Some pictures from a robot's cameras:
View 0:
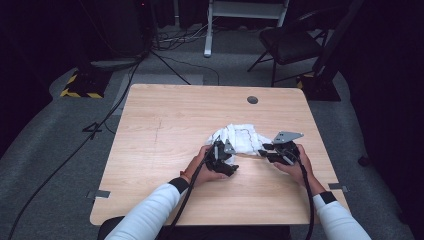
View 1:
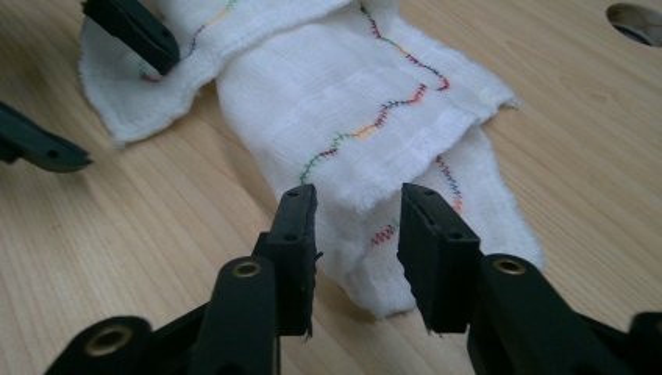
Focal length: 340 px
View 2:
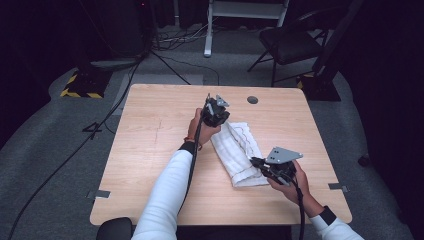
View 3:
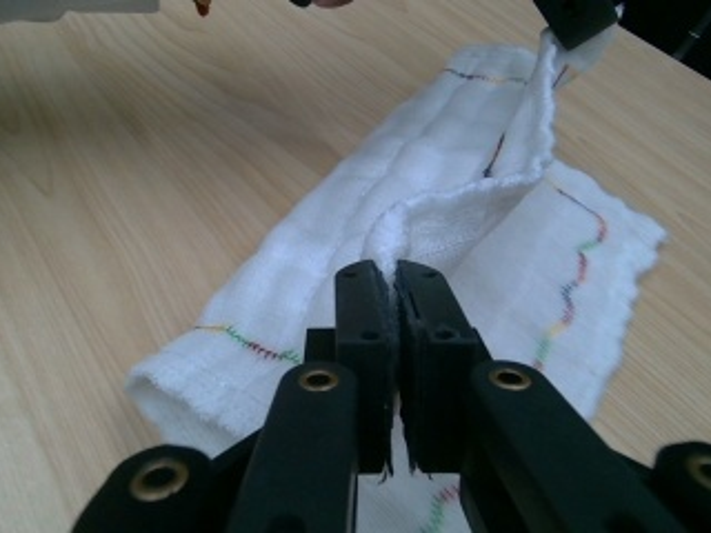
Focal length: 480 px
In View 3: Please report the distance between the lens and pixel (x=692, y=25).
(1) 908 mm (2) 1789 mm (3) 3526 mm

(2)

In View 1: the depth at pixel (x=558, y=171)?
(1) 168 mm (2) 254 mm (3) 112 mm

(1)

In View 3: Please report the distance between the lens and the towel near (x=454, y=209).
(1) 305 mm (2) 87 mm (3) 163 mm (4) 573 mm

(3)

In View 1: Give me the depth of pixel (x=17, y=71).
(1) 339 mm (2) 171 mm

(2)

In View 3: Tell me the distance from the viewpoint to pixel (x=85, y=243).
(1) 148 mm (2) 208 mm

(2)

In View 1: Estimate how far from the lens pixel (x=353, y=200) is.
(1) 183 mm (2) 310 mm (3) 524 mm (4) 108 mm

(4)

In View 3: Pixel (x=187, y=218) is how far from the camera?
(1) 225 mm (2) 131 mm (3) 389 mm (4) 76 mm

(1)

